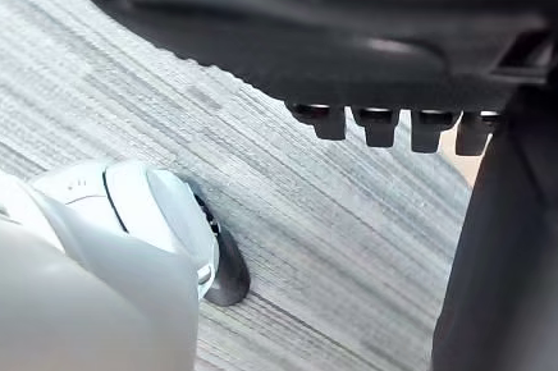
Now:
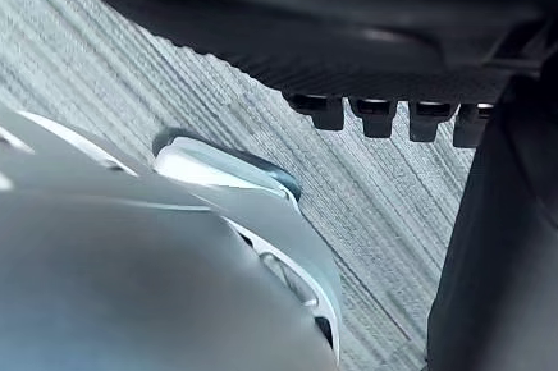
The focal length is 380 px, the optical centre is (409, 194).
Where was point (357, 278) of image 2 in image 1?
[325, 336]
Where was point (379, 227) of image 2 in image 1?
[331, 276]
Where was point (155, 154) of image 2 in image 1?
hidden
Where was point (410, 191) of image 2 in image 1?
[351, 230]
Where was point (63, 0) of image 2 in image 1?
out of view
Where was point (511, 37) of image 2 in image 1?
on the gripper
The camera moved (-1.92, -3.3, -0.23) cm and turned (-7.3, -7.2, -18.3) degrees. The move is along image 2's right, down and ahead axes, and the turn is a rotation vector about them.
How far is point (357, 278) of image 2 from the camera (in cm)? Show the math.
Same point in image 1: (325, 336)
Lens distortion: small
Without the rotation = (325, 336) rotated by (7.3, 7.2, 18.3) degrees = (345, 257)
Parallax in y = 257 - 278 = -21 px
Pixels from centre = 257 - 194 = 63 px
Depth = (focal length * move down - pixels from centre * move ahead) / parallax = (380 * (-3.3) - 63 * (-0.23)) / (-21) = (-1254 - (-14.49)) / (-21) = -1239.51 / (-21) = 59.0 cm
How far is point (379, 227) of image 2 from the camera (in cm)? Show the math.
Same point in image 1: (331, 276)
Lens distortion: small
Without the rotation = (331, 276) rotated by (7.3, 7.2, 18.3) degrees = (366, 206)
Parallax in y = 206 - 227 = -21 px
Pixels from centre = 206 - 194 = 12 px
Depth = (focal length * move down - pixels from centre * move ahead) / parallax = (380 * (-3.3) - 12 * (-0.23)) / (-21) = (-1254 - (-2.76)) / (-21) = -1251.24 / (-21) = 59.6 cm
